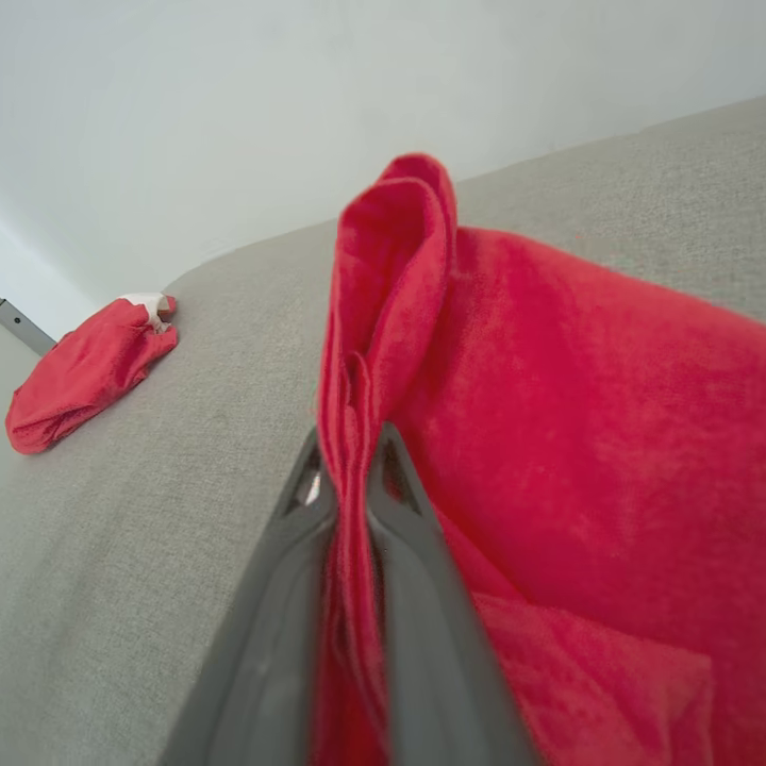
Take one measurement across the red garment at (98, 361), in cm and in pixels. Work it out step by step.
True size ≈ 15.1 cm
Edge pixels: (6, 428), (149, 325)
Size in the image = √((149 − 6)² + (428 − 325)²) = 176 px
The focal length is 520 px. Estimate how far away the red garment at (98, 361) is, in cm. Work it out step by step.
Distance from the camera = focal length × true size / size in the image = 520 × 15.1 / 176 = 44.6 cm
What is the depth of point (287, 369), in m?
0.306
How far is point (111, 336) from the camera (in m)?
0.419
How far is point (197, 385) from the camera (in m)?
0.357
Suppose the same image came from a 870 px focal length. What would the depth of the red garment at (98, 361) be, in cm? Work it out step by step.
Distance from the camera = focal length × true size / size in the image = 870 × 15.1 / 176 = 74.6 cm
